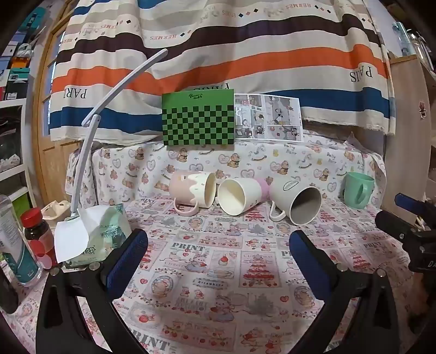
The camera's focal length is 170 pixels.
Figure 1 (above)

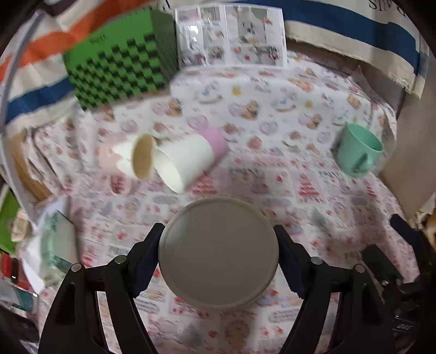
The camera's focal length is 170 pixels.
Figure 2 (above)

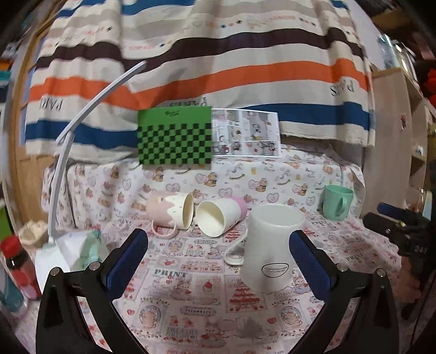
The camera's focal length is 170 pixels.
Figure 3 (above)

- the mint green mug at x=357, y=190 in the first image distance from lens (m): 0.318
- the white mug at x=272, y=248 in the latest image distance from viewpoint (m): 0.176
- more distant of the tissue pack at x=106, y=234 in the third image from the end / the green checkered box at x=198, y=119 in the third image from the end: green checkered box
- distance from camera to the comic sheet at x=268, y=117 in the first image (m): 0.472
